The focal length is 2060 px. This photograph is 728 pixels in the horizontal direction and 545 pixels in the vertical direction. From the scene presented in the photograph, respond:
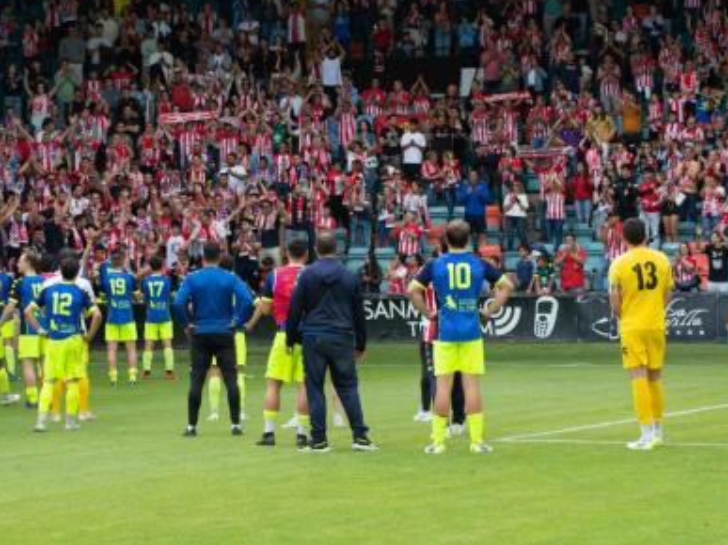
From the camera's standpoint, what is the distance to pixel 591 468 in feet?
56.2

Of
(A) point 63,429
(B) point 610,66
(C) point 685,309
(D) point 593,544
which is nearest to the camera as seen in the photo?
(D) point 593,544

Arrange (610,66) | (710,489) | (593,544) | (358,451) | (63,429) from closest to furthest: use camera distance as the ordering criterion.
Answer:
(593,544) → (710,489) → (358,451) → (63,429) → (610,66)

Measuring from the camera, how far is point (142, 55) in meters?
50.6

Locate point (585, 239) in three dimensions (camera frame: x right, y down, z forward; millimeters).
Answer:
(4701, -697, 43505)

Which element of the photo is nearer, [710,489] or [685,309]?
[710,489]

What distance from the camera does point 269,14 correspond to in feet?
173

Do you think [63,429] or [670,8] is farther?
[670,8]

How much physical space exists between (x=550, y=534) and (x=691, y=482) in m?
3.02

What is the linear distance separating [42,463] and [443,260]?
13.4ft

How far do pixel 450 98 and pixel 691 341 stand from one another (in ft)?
38.0

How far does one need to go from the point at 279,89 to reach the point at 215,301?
2838cm

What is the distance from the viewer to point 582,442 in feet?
64.6

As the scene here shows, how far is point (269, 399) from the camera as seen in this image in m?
20.1

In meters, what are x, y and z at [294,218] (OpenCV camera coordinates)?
(-1.47, -1.13, 43.64)

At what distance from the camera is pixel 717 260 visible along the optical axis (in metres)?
39.3

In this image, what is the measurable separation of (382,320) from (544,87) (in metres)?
9.89

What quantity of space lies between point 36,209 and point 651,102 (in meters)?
13.8

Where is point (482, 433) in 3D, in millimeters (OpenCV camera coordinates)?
(1104, 1498, 19175)

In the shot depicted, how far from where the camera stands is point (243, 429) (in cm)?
2225

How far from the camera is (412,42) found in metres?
50.7

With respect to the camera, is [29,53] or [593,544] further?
[29,53]

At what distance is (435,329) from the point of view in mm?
20416
